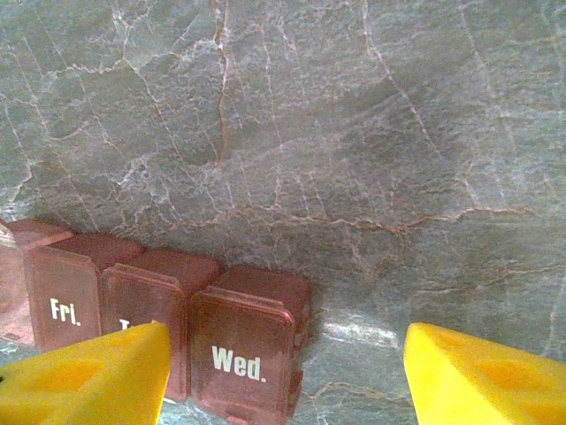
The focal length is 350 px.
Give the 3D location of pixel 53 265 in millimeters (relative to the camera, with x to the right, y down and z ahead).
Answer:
(-69, 16, 102)

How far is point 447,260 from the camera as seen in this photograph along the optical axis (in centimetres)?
9.0

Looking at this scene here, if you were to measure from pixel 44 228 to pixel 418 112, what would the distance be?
4.94 inches

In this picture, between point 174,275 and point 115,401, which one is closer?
point 115,401

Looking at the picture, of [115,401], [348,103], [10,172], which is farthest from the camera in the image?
[10,172]

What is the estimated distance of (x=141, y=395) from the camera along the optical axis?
3.02 inches

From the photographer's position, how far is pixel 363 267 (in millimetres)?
97

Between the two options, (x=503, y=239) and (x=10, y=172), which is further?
(x=10, y=172)

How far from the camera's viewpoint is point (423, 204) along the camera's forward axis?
0.089 meters

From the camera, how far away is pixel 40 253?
0.104 metres

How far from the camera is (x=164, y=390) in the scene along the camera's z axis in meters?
0.090

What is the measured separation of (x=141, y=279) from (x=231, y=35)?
0.230 feet

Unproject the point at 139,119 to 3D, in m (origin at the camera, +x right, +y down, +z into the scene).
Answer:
(-0.046, -0.028, 0.107)

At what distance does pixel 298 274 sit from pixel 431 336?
39 millimetres

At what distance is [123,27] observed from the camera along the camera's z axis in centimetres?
10.1

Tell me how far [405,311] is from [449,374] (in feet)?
0.089

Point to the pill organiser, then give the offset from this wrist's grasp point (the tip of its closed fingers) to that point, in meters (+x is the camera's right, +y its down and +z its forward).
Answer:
[248, 328], offset (-0.010, -0.006, -0.007)

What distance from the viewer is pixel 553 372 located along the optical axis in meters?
0.065
